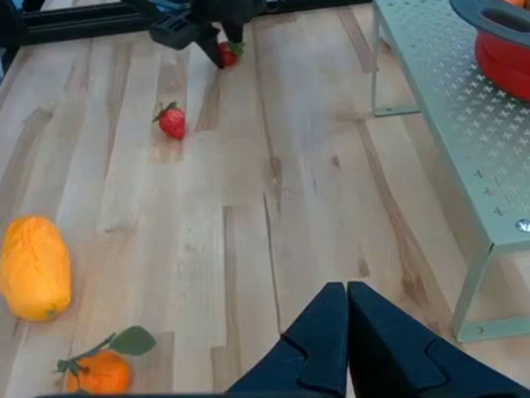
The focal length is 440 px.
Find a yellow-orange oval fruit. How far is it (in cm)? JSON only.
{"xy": [34, 275], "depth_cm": 36.5}
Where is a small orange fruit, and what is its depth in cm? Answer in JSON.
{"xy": [103, 377], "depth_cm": 32.2}
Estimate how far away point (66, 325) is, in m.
0.38
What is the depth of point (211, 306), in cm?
38.5
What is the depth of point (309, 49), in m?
0.64
